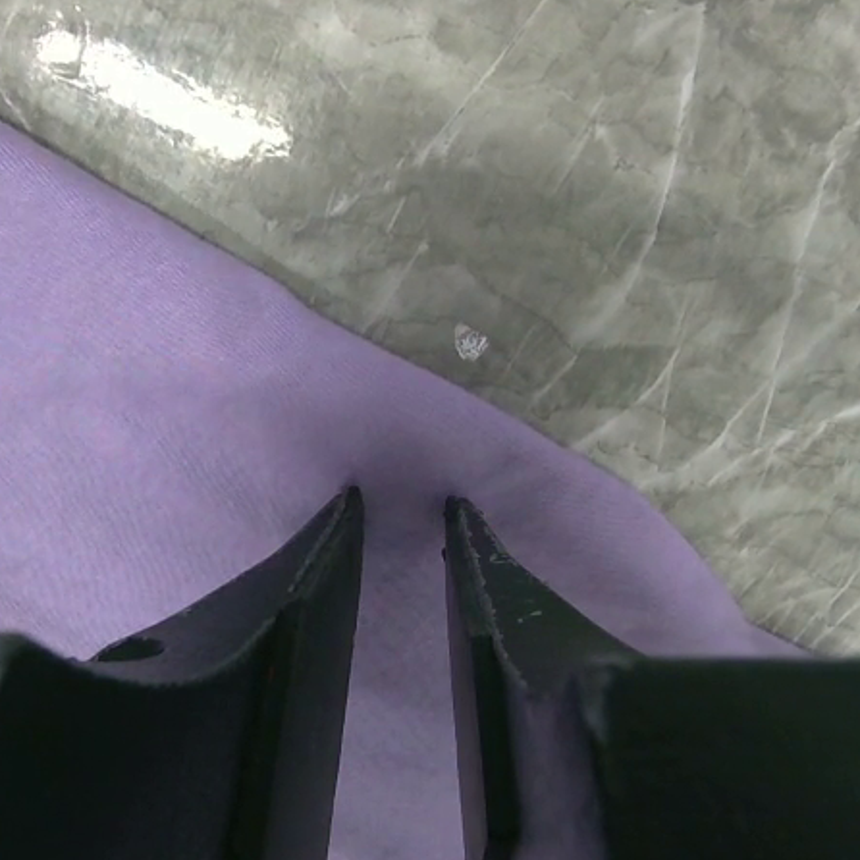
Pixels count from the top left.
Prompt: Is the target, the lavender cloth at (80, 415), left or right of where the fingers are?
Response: Left for the lavender cloth.

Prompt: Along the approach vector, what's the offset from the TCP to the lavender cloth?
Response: Around 0.9 centimeters to go.

